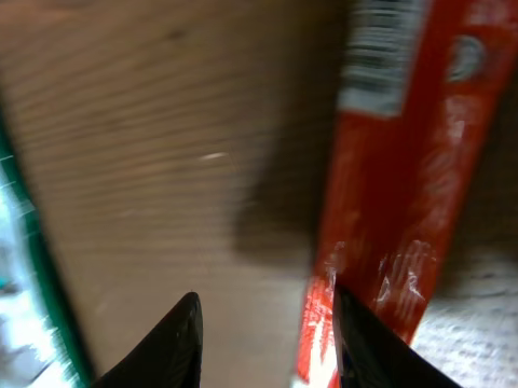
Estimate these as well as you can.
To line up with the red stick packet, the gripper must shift right.
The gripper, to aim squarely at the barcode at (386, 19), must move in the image up.
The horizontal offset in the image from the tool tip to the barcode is 26 mm right.
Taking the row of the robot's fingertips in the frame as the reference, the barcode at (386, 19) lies above it.
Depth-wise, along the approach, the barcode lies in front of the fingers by 8 mm.
